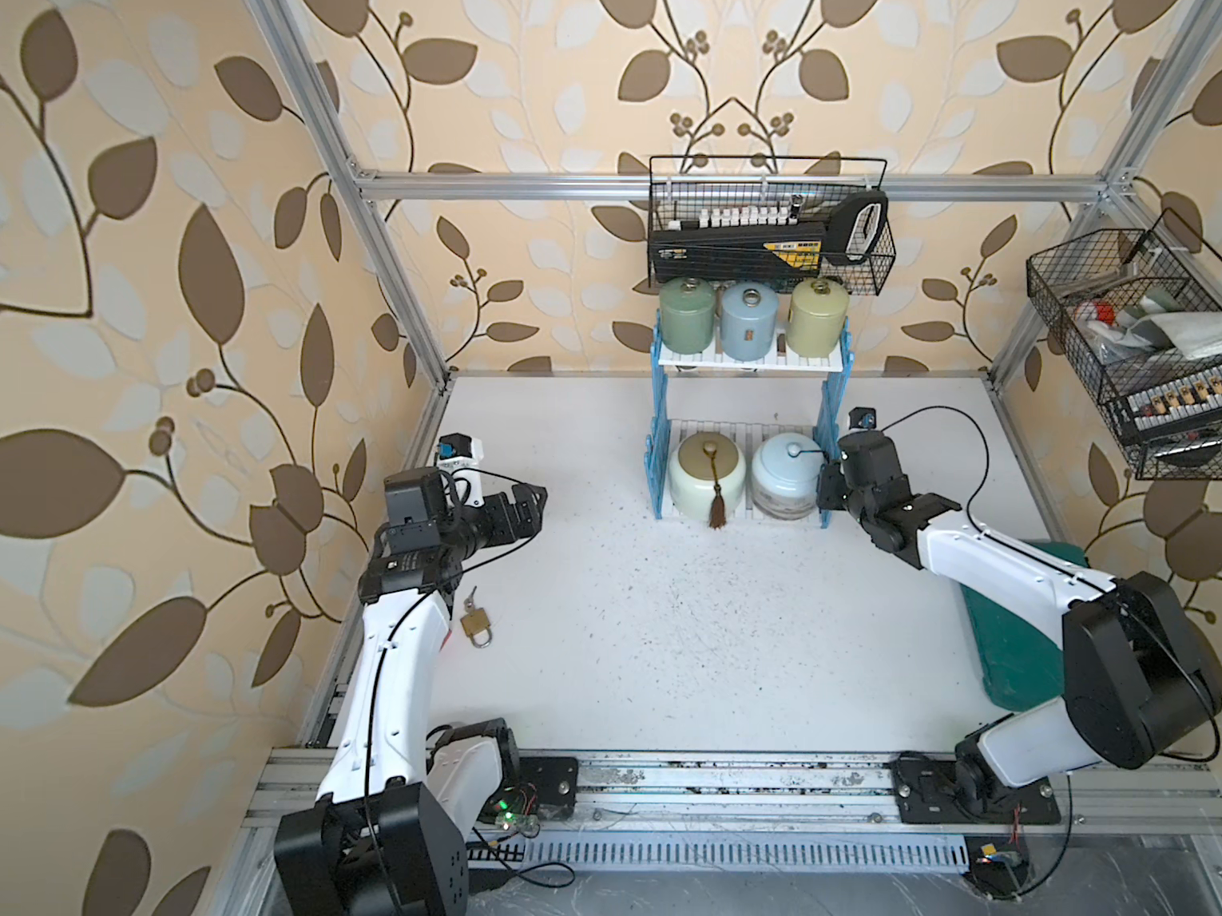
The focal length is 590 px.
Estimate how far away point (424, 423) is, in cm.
122.3
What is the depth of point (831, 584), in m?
0.945
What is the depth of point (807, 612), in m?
0.914
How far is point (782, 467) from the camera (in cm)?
92.0
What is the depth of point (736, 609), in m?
0.914
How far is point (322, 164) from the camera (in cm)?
89.3
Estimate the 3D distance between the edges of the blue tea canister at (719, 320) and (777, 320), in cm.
8.1
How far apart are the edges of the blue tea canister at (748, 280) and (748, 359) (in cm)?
11.2
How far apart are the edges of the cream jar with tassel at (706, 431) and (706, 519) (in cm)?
14.5
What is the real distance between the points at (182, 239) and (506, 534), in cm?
47.8
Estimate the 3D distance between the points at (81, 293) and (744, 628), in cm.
84.9
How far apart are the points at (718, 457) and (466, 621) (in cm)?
46.1
